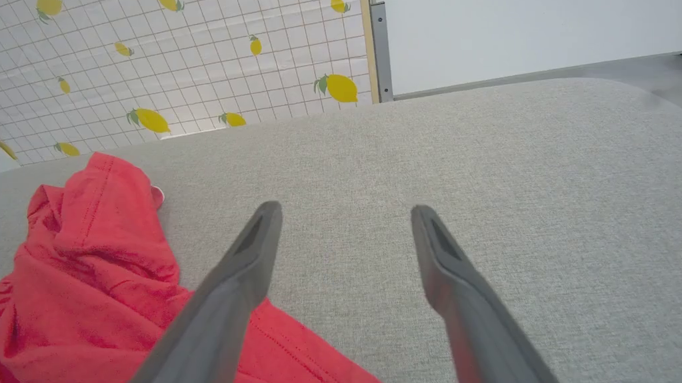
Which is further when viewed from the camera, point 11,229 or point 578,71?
point 578,71

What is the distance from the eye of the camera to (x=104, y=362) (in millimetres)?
171

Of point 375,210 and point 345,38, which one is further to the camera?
point 345,38

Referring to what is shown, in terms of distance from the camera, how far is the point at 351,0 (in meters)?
0.768

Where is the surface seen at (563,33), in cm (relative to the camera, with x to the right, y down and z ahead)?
(64.2, -45.6, 93.7)

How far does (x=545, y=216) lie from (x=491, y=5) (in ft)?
2.896

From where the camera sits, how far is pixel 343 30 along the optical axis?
0.811m

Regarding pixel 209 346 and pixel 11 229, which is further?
pixel 11 229

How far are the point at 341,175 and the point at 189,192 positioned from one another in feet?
0.509

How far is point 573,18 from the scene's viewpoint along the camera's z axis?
912 millimetres

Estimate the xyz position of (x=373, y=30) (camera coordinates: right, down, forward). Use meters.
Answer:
(0.090, -0.436, 0.881)

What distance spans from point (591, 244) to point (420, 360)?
0.444 ft

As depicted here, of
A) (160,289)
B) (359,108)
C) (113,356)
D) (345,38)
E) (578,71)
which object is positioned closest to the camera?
(113,356)

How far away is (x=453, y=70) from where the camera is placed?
3.290 feet

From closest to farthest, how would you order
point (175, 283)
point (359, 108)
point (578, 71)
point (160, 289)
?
point (160, 289) → point (175, 283) → point (359, 108) → point (578, 71)

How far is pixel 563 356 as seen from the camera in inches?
6.60

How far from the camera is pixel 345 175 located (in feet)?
1.010

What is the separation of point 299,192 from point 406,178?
0.096m

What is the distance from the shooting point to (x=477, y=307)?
73 millimetres

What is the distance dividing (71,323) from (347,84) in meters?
0.810

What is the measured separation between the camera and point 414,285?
0.211 metres

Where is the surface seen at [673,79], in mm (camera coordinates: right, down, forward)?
(1001, -338, 965)

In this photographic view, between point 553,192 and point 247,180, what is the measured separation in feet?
0.877
